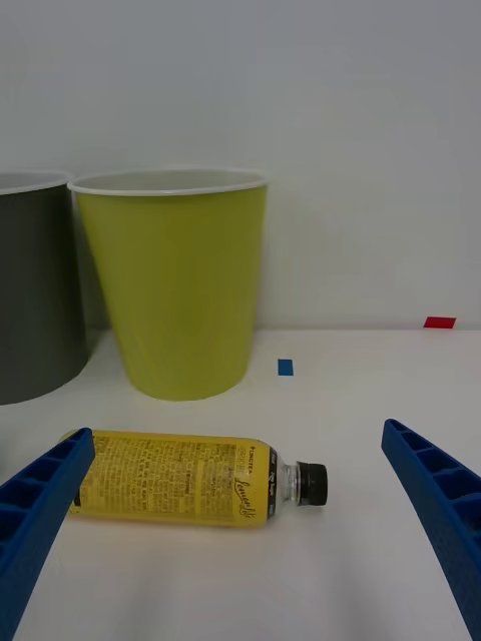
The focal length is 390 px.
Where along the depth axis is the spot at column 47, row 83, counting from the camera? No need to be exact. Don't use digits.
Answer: forty-four centimetres
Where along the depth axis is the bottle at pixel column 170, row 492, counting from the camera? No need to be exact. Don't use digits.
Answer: twenty-seven centimetres
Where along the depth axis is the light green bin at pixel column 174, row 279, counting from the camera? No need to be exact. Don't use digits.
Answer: thirty-seven centimetres
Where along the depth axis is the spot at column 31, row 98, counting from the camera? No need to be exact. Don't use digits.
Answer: forty-five centimetres
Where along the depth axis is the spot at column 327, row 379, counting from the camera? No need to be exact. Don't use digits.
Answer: forty-eight centimetres
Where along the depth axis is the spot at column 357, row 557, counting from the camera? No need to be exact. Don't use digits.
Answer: twenty-eight centimetres
